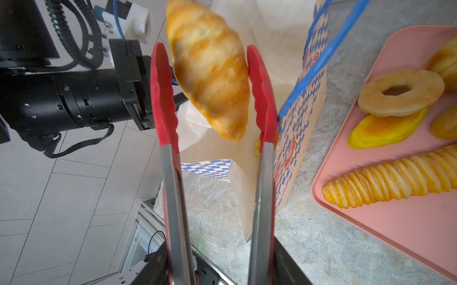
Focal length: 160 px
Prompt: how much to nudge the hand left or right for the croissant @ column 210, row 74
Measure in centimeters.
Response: left: 1.0

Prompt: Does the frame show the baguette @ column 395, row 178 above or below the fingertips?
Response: Above.

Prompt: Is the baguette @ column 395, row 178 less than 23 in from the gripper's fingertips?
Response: Yes.

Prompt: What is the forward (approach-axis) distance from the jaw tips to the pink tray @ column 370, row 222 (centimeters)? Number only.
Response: 15.2

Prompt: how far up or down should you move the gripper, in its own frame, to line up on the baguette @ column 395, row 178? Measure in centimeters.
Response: down: 7.0

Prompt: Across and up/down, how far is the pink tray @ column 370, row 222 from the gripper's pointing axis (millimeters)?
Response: right: 278 / down: 156

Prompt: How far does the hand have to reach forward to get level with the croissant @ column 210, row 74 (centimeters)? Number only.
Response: 7.3

